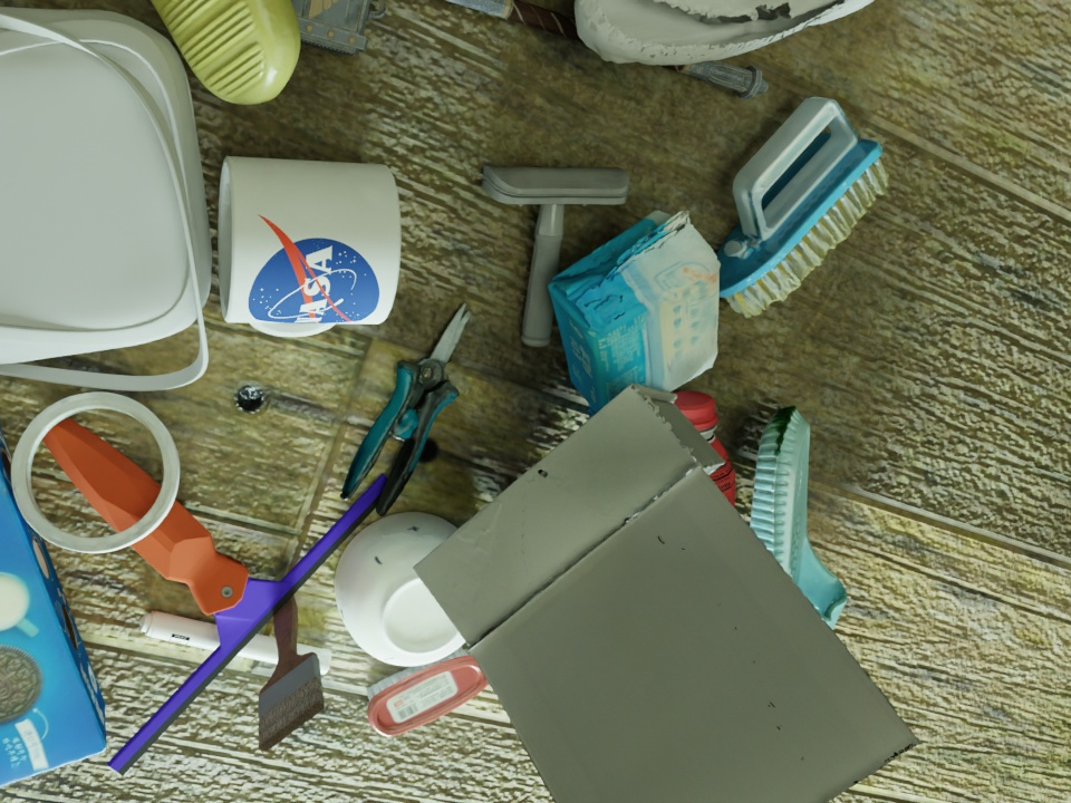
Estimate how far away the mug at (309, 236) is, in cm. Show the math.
Endpoints: (218, 246), (401, 246)
Actual size ≈ 10.6 cm
Apparent size = 401 - 218 = 183 px
Focal length ≈ 1020 px
Depth = focal length · actual size / apparent size = 1020 · 10.6 / 183 = 59.1 cm
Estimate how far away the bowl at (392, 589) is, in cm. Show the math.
Endpoints: (399, 512), (399, 667)
Actual size ≈ 10.5 cm
Apparent size = 667 - 512 = 155 px
Depth = focal length · actual size / apparent size = 1020 · 10.5 / 155 = 69.1 cm
